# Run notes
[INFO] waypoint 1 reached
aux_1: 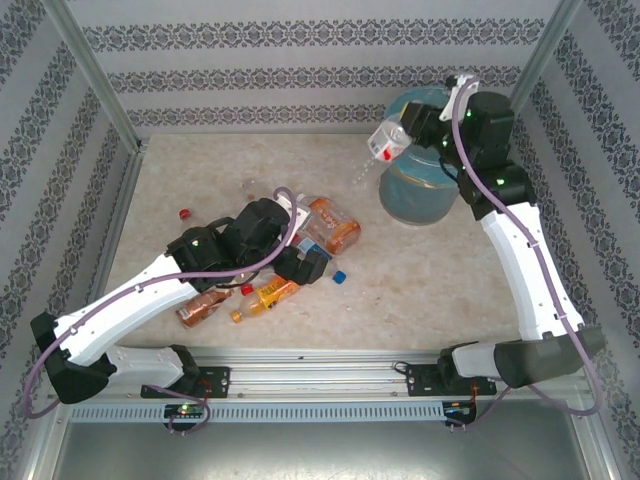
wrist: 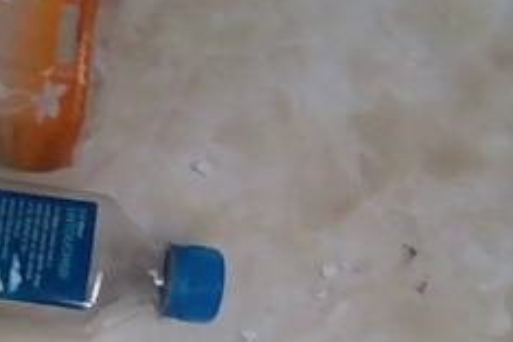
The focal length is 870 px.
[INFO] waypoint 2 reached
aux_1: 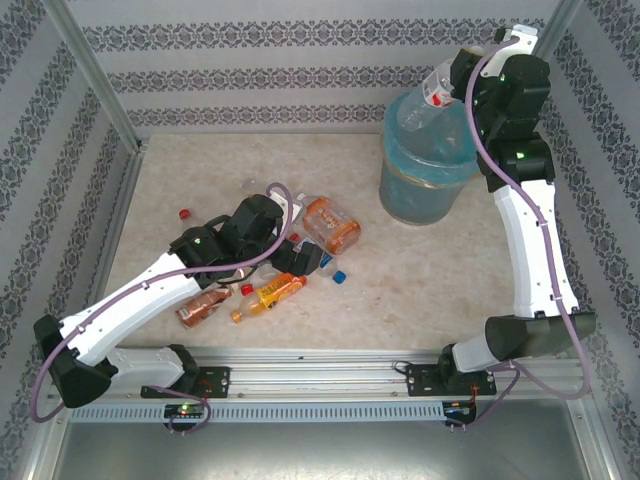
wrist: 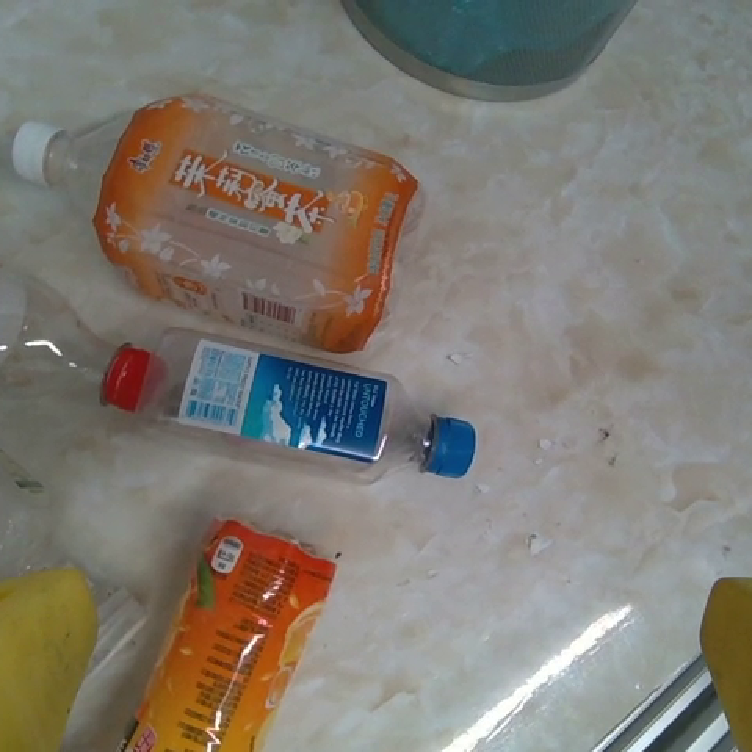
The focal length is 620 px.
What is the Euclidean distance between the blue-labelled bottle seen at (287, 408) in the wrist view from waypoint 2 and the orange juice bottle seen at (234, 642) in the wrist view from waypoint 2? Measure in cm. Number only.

10.1

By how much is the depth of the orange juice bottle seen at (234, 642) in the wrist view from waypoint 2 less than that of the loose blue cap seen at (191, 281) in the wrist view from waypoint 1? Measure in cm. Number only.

8.6

